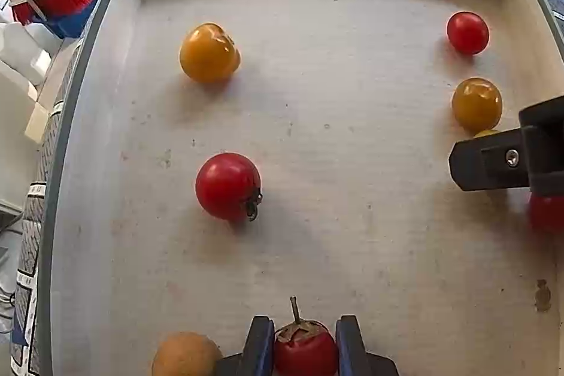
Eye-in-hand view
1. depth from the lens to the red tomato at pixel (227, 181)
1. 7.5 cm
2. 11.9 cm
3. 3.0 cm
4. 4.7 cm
2. 11.9 cm
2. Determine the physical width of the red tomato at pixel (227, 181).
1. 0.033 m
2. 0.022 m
2. 0.022 m
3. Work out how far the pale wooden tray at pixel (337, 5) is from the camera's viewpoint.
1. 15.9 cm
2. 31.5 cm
1. 15.9 cm
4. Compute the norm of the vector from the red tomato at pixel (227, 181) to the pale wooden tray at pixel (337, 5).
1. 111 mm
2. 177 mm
1. 111 mm
